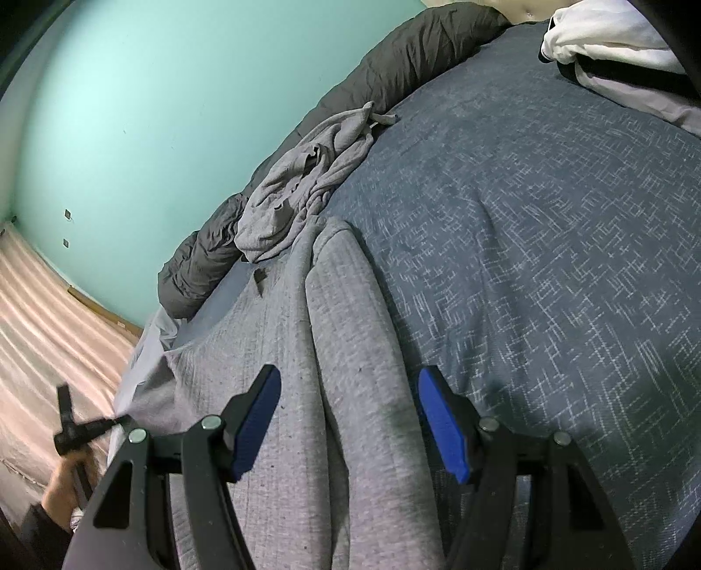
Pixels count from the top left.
I'm trying to tell which is farther from the camera, the blue patterned bedcover at pixel (547, 272) or point (298, 186).
point (298, 186)
how far away is the crumpled grey garment at pixel (306, 184) from the camera in this shot
Round it.
23in
Tell me the distance from the viewpoint to point (384, 222). Round it.
13in
